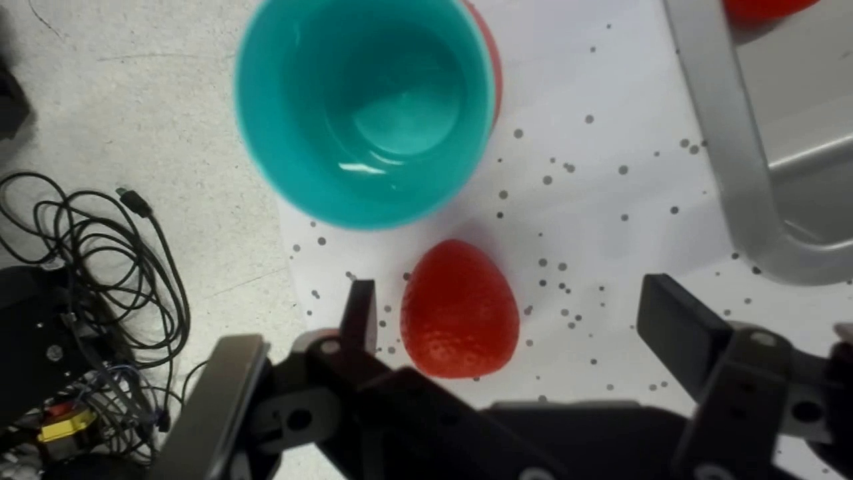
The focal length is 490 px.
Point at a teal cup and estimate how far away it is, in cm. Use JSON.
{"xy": [368, 74], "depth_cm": 14.8}
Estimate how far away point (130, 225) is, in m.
0.81
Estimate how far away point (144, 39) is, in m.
0.72
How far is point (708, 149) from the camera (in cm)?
16.4
